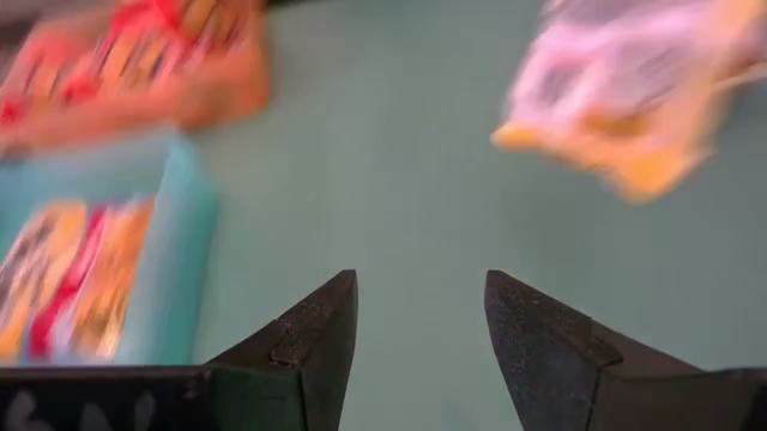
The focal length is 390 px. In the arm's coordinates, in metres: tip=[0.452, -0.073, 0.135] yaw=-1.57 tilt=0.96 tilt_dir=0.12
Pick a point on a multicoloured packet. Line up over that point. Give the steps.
Multicoloured packet: pixel (43, 250)
Going straight down, the gripper lands at: (447, 388)
Gap right in the image ≈ -0.279 m
Gap up in the image ≈ 0.093 m
Image right, in the arm's axes = (cos(yaw), sin(yaw)) = (cos(-1.57), sin(-1.57)) = (0.001, -1.000)
Image up, in the arm's axes = (-sin(yaw), cos(yaw)) = (1.000, 0.001)
Move = gap right × image right + gap up × image up = -0.279 × (0.001, -1.000) + 0.093 × (1.000, 0.001) = (0.093, 0.279) m
Target = tip + move = (0.452, -0.073) + (0.093, 0.279) = (0.545, 0.206) m
Distance to move = √(0.093² + 0.279²) = 0.294 m
Lined up before the move (within 0.02 m)? 0.294 ≥ 0.02, so no
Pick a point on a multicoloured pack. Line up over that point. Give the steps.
Multicoloured pack: pixel (632, 66)
Going straight down, the gripper lands at: (447, 388)
Gap right in the image ≈ 0.082 m
Gap up in the image ≈ 0.079 m
Image right, in the arm's axes = (cos(yaw), sin(yaw)) = (cos(-1.57), sin(-1.57)) = (0.001, -1.000)
Image up, in the arm's axes = (-sin(yaw), cos(yaw)) = (1.000, 0.001)
Move = gap right × image right + gap up × image up = 0.082 × (0.001, -1.000) + 0.079 × (1.000, 0.001) = (0.079, -0.082) m
Target = tip + move = (0.452, -0.073) + (0.079, -0.082) = (0.531, -0.155) m
Distance to move = √(0.079² + (-0.082)²) = 0.114 m
Lined up before the move (within 0.02 m)? 0.114 ≥ 0.02, so no
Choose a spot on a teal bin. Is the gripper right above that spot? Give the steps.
Teal bin: pixel (145, 163)
Going straight down, the gripper lands at: (447, 388)
Gap right in the image ≈ -0.222 m
Gap up in the image ≈ 0.166 m
Image right, in the arm's axes = (cos(yaw), sin(yaw)) = (cos(-1.57), sin(-1.57)) = (0.001, -1.000)
Image up, in the arm's axes = (-sin(yaw), cos(yaw)) = (1.000, 0.001)
Move = gap right × image right + gap up × image up = -0.222 × (0.001, -1.000) + 0.166 × (1.000, 0.001) = (0.166, 0.222) m
Target = tip + move = (0.452, -0.073) + (0.166, 0.222) = (0.618, 0.149) m
Distance to move = √(0.166² + 0.222²) = 0.277 m
Lined up (within 0.02 m)? 0.277 ≥ 0.02, so no
